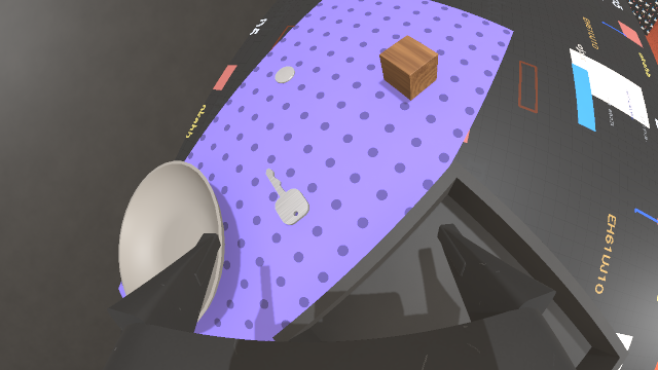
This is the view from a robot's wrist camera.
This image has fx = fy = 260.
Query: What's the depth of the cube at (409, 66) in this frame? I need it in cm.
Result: 17.8 cm
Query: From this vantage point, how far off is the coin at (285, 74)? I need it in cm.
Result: 25.6 cm
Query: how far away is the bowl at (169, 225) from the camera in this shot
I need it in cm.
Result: 24.3 cm
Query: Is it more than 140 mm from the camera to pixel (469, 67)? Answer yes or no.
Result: Yes
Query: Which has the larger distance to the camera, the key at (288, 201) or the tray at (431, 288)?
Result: The key
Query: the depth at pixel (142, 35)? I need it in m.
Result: 0.406 m
